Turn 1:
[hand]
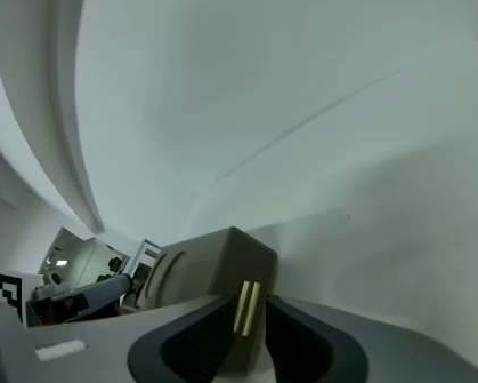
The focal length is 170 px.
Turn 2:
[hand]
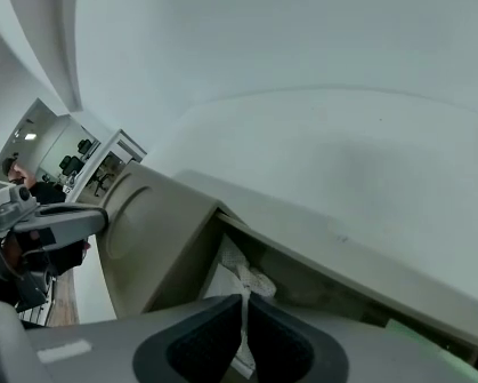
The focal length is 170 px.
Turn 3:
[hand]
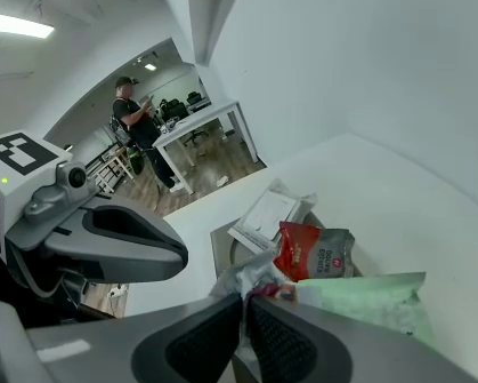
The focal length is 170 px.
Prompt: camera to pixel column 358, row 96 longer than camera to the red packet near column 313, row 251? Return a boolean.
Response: True

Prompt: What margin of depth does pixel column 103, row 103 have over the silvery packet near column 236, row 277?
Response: About 379.3 centimeters.

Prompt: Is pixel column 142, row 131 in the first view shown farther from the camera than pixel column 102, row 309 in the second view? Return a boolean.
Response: True

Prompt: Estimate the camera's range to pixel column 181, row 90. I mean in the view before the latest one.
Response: About 50.2 centimeters.

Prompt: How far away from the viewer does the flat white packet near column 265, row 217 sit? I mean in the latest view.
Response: About 17.2 centimeters.

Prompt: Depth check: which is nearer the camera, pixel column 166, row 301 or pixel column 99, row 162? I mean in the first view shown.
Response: Pixel column 166, row 301.

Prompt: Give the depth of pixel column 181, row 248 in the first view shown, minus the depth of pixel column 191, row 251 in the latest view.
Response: -9.1 centimeters.

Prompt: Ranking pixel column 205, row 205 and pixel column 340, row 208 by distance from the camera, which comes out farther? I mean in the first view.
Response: Pixel column 205, row 205.

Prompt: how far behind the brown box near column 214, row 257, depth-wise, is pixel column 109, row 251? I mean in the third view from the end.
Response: About 373.8 centimeters.

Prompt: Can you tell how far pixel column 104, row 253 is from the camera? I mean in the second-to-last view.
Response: About 15.2 centimeters.

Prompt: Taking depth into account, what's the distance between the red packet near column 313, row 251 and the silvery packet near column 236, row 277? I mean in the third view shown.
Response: About 6.6 centimeters.

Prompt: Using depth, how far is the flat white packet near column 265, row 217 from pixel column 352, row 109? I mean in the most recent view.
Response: About 38.6 centimeters.

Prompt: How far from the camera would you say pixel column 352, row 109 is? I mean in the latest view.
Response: About 35.8 centimeters.

